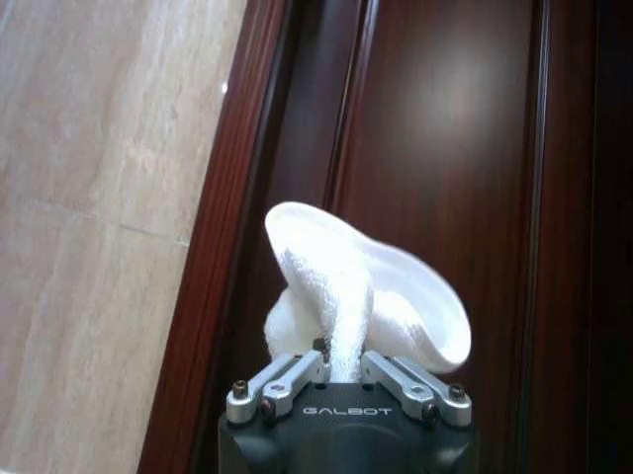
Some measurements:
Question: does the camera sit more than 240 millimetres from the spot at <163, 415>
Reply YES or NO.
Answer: YES

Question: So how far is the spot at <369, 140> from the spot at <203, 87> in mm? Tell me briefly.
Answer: Around 315 millimetres, point to point.

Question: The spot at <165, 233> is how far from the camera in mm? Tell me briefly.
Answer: About 475 millimetres from the camera.

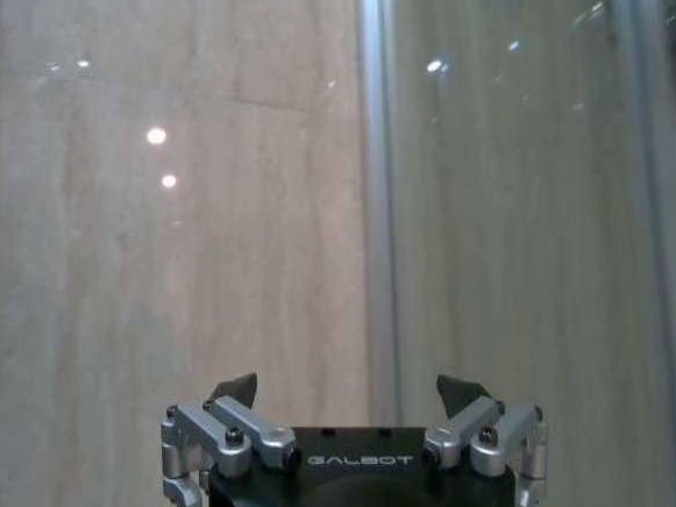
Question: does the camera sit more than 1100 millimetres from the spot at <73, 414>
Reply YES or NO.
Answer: NO

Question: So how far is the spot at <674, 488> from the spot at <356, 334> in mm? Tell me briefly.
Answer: Around 395 millimetres, point to point.

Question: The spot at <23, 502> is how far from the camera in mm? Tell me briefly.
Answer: About 428 millimetres from the camera.

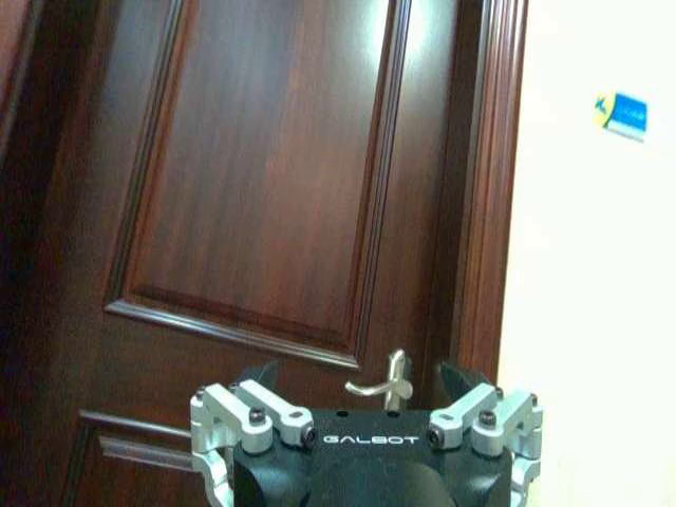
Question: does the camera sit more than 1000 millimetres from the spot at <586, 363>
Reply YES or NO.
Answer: NO

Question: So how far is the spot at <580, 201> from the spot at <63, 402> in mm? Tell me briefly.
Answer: Around 890 millimetres, point to point.

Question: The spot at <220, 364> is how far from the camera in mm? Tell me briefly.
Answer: About 573 millimetres from the camera.

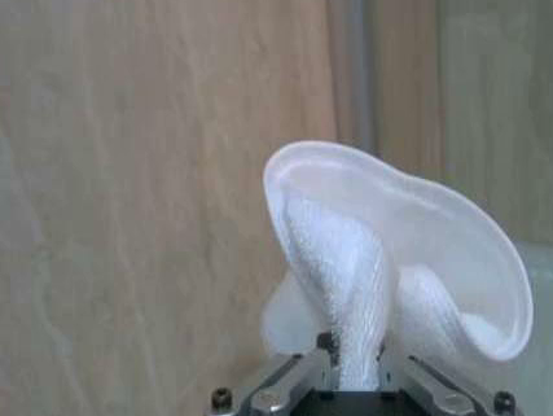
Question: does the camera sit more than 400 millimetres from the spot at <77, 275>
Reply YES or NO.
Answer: NO

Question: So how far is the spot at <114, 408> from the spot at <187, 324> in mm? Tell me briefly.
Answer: Around 63 millimetres, point to point.

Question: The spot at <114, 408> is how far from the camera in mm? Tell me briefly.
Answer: About 257 millimetres from the camera.

